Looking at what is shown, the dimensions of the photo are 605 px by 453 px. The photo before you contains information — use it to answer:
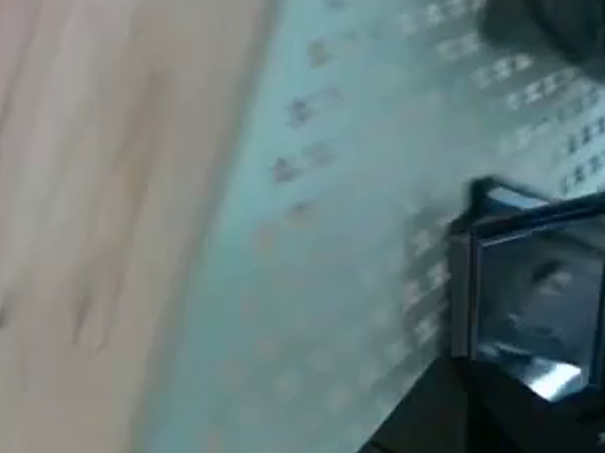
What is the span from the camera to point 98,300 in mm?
271

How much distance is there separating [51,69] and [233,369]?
141 millimetres

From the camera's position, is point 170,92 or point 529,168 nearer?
point 529,168

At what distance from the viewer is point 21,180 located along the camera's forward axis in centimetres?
26.1

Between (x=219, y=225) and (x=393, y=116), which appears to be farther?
(x=219, y=225)

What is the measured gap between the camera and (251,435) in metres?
0.30

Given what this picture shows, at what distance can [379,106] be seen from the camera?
179 millimetres

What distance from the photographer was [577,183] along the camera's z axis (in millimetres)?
225

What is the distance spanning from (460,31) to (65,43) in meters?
0.16

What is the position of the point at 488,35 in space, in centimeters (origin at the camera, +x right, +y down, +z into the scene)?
(5.8, -6.0, 20.4)

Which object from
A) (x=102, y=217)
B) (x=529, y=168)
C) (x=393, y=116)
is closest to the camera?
(x=393, y=116)

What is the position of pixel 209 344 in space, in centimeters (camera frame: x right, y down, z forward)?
(-3.9, 5.2, 29.3)

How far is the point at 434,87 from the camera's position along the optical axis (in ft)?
0.62

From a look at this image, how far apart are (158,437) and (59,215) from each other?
0.10 m

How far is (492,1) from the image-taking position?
8.10 inches

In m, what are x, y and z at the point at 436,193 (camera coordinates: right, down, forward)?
(0.039, -0.010, 0.188)

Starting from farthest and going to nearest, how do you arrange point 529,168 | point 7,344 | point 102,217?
point 102,217
point 7,344
point 529,168

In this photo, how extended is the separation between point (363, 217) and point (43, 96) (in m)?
0.15

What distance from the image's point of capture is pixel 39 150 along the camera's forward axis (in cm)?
26.5

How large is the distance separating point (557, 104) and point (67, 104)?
0.18 m

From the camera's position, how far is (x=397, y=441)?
7.3 cm

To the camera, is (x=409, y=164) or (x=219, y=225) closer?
(x=409, y=164)

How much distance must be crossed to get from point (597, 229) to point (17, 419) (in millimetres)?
218
